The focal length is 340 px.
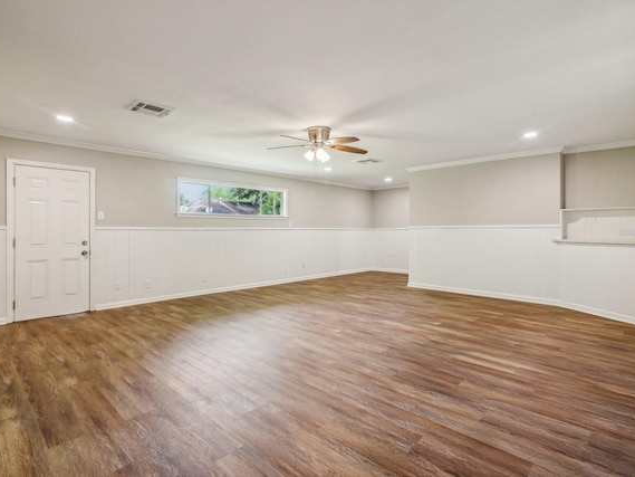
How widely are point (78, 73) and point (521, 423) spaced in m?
4.15

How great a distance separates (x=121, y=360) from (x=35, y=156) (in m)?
3.41

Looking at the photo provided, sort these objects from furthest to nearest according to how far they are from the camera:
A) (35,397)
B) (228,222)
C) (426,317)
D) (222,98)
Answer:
(228,222)
(426,317)
(222,98)
(35,397)

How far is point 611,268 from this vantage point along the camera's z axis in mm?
4454

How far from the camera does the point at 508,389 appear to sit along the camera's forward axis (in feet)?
8.23

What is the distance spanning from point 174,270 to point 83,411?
157 inches

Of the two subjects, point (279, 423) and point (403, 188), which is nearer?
point (279, 423)

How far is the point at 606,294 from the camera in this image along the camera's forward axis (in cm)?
454

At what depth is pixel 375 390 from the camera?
2520 mm

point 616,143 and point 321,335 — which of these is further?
point 616,143

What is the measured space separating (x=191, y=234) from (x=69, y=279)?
1.95 meters

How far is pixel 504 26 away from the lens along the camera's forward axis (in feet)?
7.08

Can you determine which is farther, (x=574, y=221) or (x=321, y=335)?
(x=574, y=221)

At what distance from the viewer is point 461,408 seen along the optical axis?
7.37 feet

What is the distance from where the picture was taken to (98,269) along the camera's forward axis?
5266 mm

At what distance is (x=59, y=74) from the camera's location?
9.44 feet

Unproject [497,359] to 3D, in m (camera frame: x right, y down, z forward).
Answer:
(1.66, 1.11, 3.10)

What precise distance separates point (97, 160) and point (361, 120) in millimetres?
4064

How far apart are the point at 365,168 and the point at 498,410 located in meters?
5.44

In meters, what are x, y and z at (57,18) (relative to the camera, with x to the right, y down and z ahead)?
(-1.59, -1.34, 2.12)

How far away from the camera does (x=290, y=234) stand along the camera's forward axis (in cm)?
803

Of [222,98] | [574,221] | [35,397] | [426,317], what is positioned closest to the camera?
[35,397]

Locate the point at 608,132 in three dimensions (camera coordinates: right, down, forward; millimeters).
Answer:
(3895, -1415, 4462)
